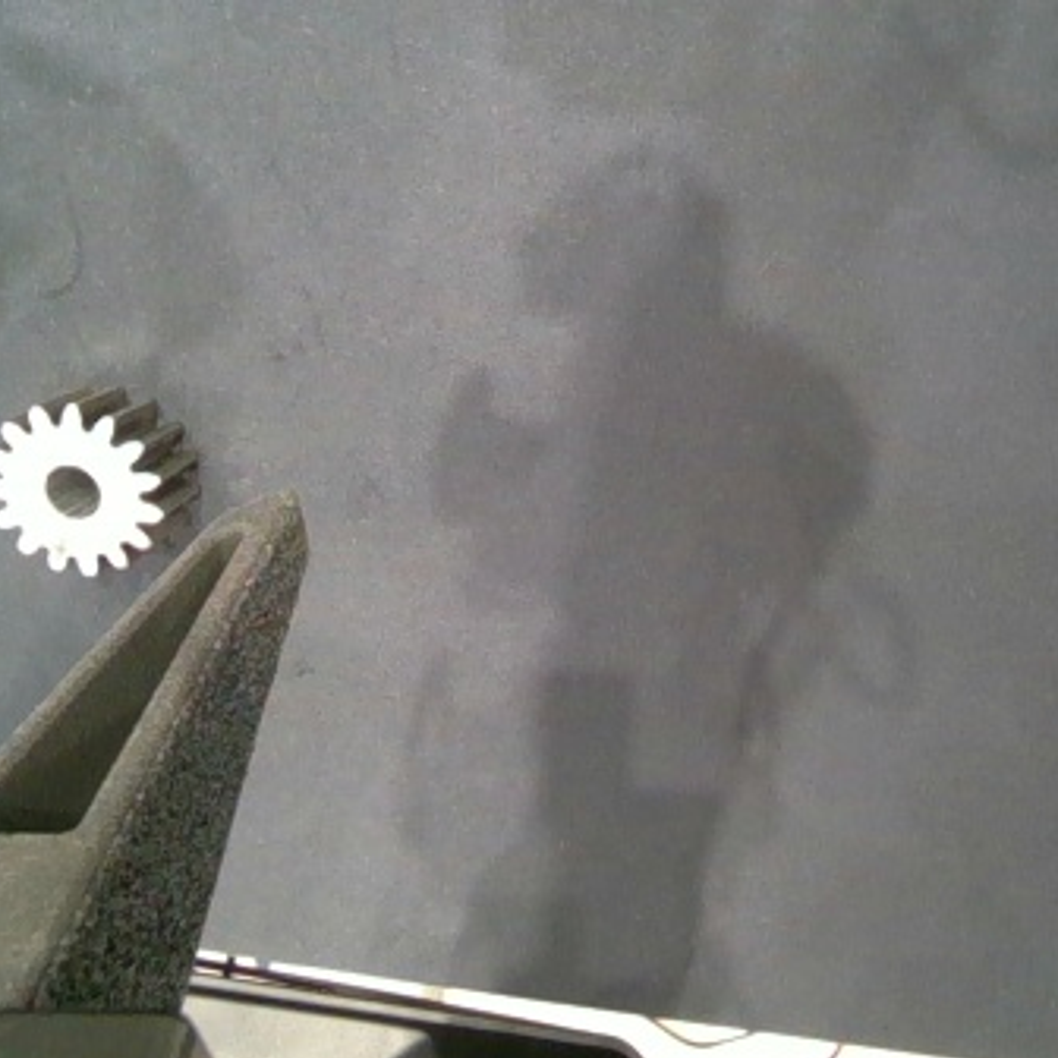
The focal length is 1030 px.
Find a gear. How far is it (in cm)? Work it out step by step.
Location: (92, 486)
Edges: (20, 541), (156, 405)
Span in the image = √((156 − 20)² + (541 − 405)²) = 192 px
Actual span ≈ 5.4 cm
Depth = focal length × actual span / span in the image = 1030 × 5.4 / 192 = 29.0 cm
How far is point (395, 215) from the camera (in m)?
0.288
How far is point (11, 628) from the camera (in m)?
0.333
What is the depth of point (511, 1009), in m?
0.437
